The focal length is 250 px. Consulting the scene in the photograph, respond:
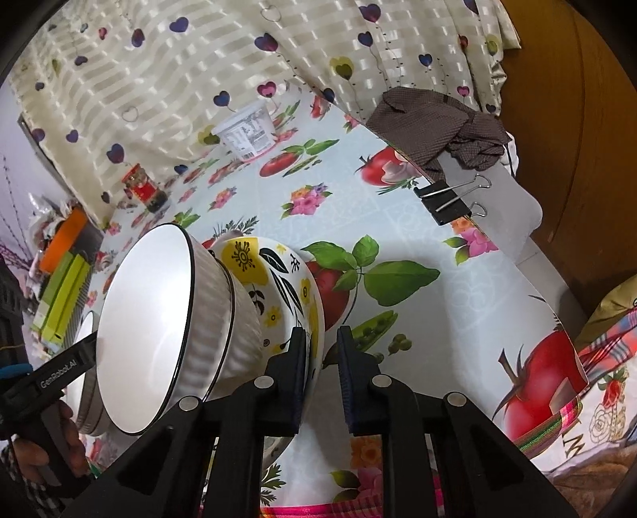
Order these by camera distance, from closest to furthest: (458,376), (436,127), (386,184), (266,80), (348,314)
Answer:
(458,376), (348,314), (386,184), (436,127), (266,80)

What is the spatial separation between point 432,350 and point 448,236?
8.8 centimetres

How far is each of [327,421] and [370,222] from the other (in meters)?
0.159

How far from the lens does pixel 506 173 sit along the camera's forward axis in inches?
16.82

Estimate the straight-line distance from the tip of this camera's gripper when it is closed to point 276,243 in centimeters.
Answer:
6.7

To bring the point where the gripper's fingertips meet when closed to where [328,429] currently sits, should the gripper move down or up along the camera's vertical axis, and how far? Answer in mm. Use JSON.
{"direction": "down", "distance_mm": 57}

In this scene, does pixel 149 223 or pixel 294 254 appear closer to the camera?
pixel 294 254

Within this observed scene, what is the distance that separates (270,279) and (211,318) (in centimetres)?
8.8

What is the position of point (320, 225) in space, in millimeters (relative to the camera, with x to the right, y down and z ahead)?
(3, -43, 229)

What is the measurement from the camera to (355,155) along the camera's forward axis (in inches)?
10.95

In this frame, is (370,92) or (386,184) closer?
(386,184)

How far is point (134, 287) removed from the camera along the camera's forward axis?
13.4 centimetres

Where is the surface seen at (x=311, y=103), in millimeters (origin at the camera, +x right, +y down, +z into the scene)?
(-13, -341, 415)

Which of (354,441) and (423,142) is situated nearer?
(354,441)

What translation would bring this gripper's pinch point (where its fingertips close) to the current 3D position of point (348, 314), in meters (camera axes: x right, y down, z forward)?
(0.020, -0.007, 0.035)

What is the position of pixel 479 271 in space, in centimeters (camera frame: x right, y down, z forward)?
(10.5, 0.0, 13.5)

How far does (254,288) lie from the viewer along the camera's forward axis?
18.0cm

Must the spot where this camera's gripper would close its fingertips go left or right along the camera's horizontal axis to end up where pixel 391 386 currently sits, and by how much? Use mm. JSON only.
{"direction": "right", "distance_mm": 23}

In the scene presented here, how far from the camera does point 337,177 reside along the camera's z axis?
264 mm

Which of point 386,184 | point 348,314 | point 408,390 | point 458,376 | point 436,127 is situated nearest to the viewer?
point 408,390

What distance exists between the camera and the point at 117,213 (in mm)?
610

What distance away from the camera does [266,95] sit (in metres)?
0.533

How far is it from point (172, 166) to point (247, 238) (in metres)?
0.666

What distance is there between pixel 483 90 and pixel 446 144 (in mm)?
341

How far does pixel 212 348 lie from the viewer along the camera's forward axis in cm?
8.2

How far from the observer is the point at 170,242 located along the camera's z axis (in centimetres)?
13.3

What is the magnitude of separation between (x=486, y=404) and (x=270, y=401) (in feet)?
0.344
